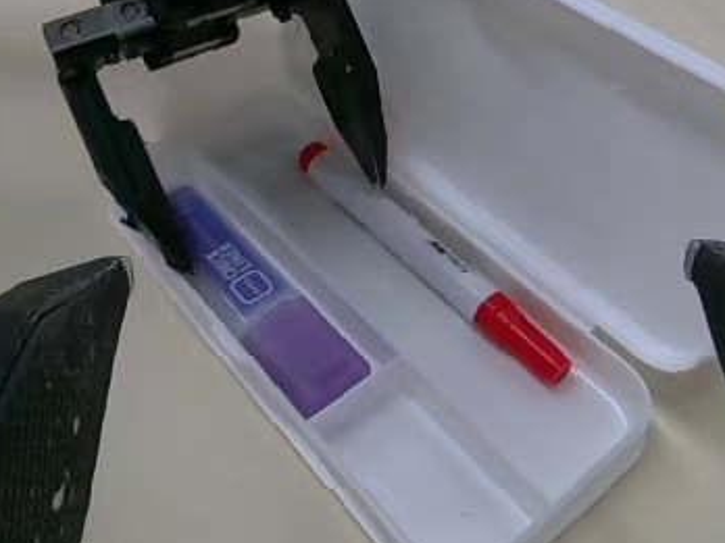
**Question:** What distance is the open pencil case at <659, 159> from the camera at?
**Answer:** The open pencil case at <659, 159> is at a depth of 22.4 centimetres.

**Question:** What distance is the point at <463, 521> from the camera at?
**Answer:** The point at <463, 521> is at a depth of 23.7 centimetres.

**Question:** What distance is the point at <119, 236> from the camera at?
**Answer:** The point at <119, 236> is at a depth of 29.7 centimetres.

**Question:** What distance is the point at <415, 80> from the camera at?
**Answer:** The point at <415, 80> is at a depth of 29.0 centimetres.

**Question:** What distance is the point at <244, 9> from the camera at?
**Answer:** The point at <244, 9> is at a depth of 26.3 centimetres.

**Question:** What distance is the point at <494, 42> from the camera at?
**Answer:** The point at <494, 42> is at a depth of 25.3 centimetres.

